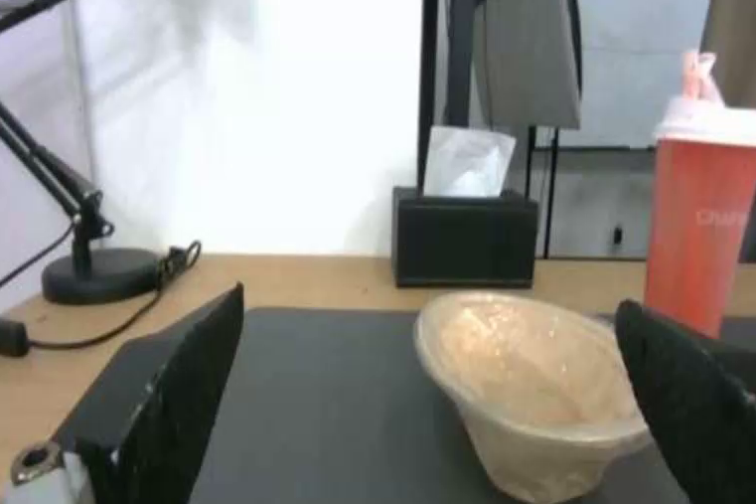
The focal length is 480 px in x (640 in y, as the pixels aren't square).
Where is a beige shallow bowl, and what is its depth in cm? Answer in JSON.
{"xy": [536, 396], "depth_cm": 37.9}
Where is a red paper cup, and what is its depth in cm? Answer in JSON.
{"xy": [706, 217], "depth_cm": 37.7}
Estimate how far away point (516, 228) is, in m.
0.654
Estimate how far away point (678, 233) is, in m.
0.394
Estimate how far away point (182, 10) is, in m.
0.731
